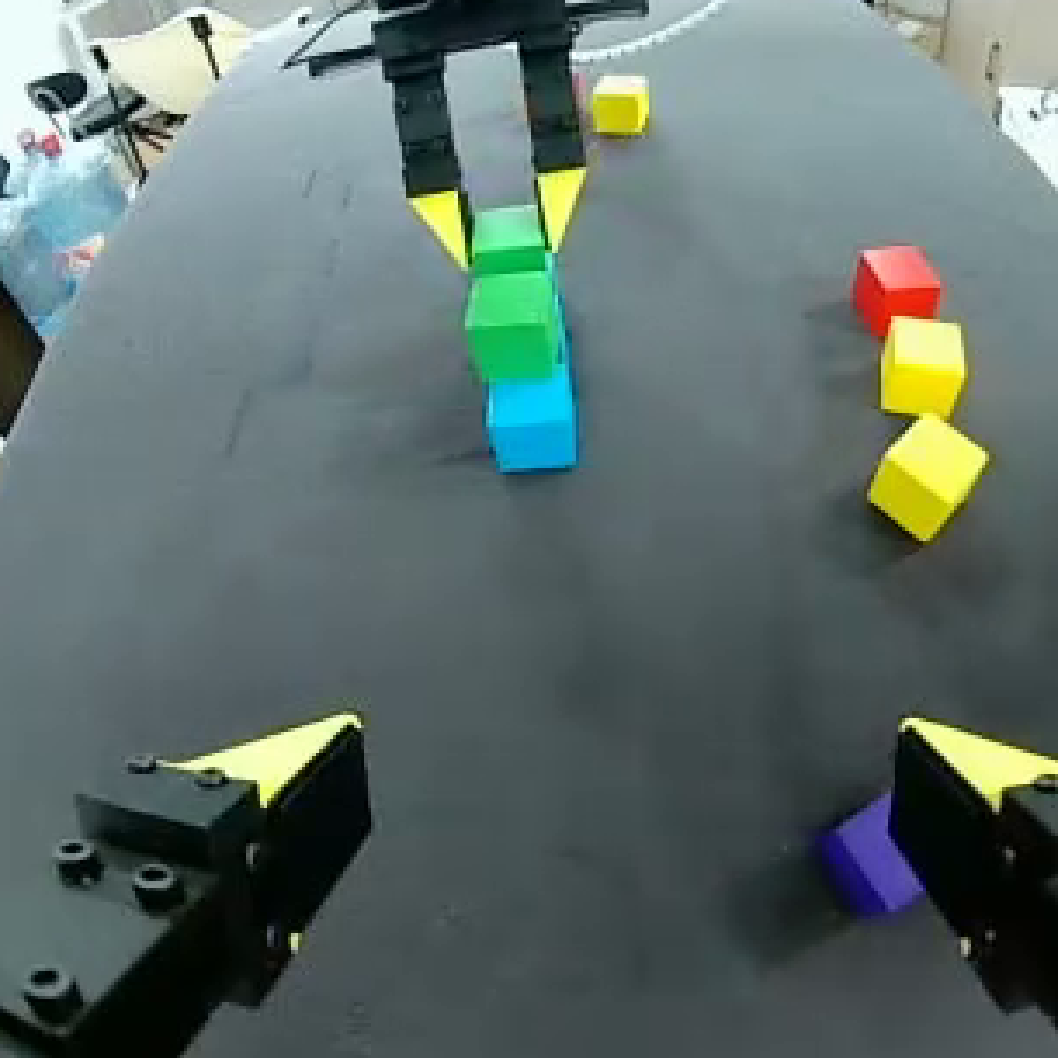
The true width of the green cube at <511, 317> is 3.4cm.
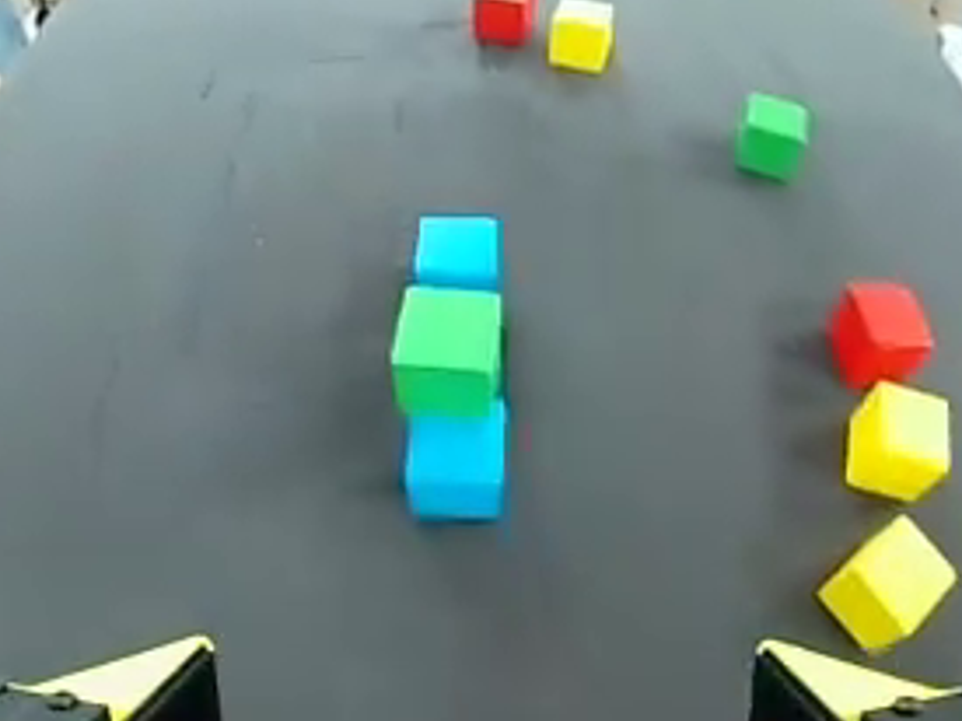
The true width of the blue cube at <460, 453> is 3.0cm.
